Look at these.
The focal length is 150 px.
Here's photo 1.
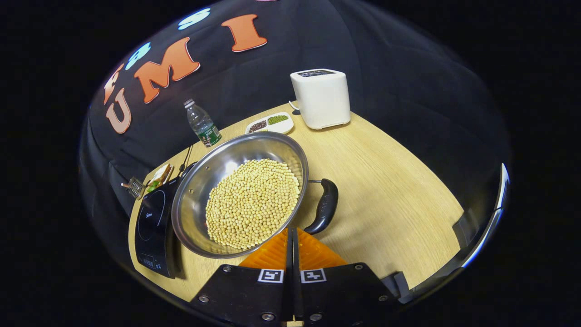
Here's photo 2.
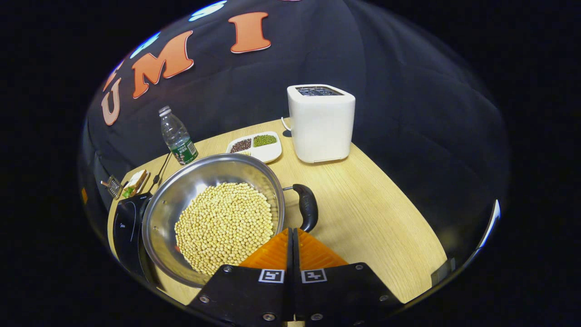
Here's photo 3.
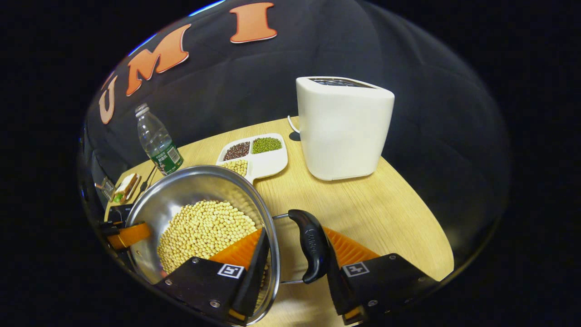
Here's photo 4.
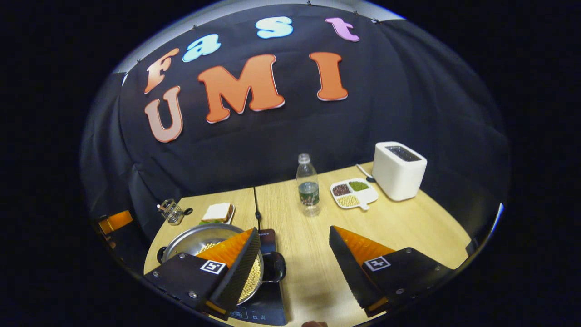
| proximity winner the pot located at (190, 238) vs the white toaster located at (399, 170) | the pot |
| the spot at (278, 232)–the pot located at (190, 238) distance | 0.259 meters |
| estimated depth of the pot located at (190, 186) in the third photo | 0.185 meters |
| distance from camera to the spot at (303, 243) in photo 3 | 0.105 meters |
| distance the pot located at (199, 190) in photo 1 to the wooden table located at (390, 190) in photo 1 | 0.355 meters |
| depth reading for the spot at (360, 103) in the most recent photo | 0.612 meters |
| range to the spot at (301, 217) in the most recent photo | 0.438 meters |
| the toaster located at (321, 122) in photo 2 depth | 0.231 meters |
